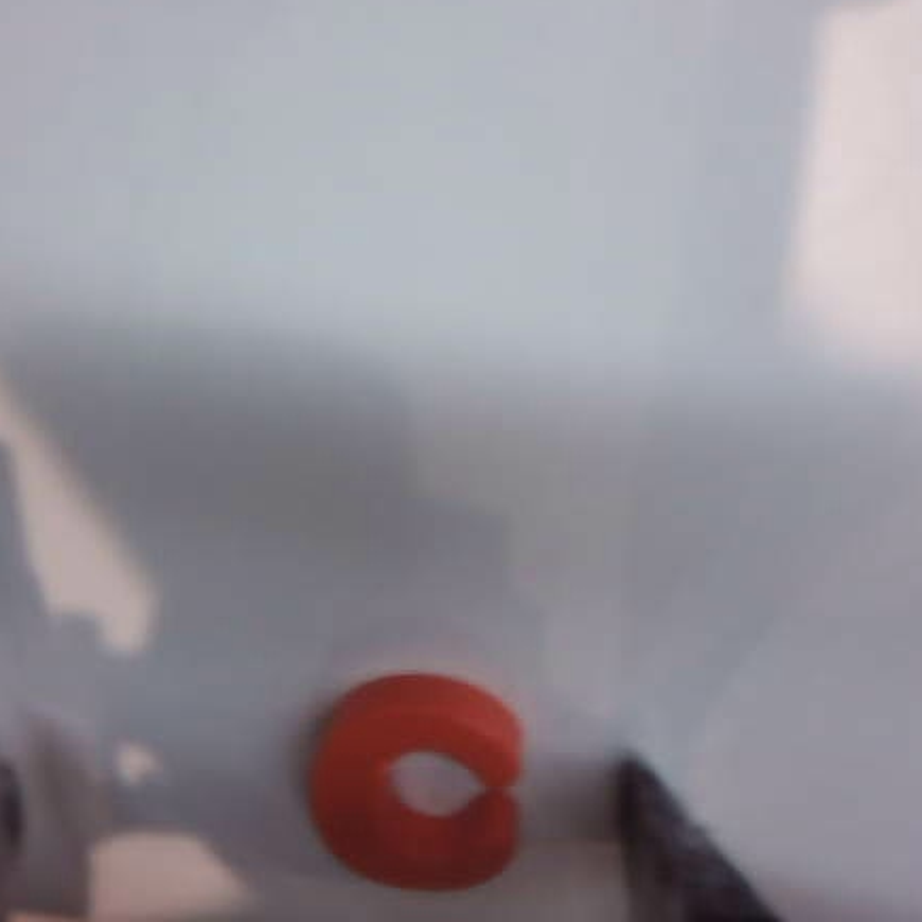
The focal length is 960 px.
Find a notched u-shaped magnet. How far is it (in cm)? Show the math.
Location: (397, 715)
Edge pixels: (310, 777), (509, 784)
Size in the image = √((509 - 310)² + (784 - 777)²) = 199 px
Real size ≈ 2.1 cm
Distance from the camera = focal length × real size / size in the image = 960 × 2.1 / 199 = 10.1 cm
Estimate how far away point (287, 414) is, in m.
0.090
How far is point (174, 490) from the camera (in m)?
0.094
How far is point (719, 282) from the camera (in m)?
0.081
